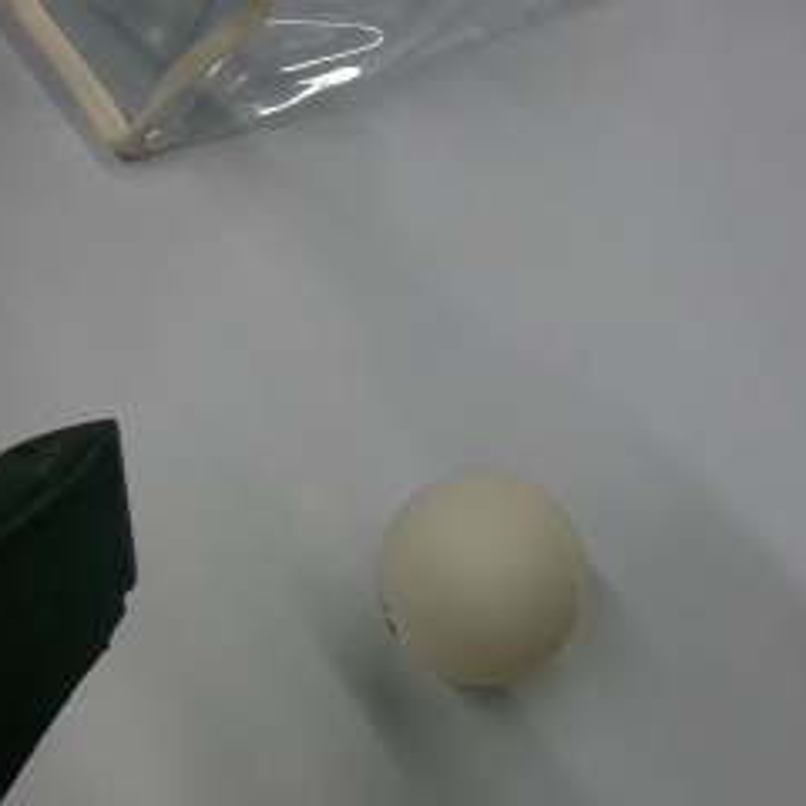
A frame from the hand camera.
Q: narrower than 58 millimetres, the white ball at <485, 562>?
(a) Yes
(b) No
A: (a) Yes
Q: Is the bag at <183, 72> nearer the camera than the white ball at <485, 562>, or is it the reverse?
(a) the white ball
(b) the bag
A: (a) the white ball
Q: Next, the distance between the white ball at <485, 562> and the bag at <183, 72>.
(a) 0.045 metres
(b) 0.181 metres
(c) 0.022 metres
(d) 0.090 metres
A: (b) 0.181 metres
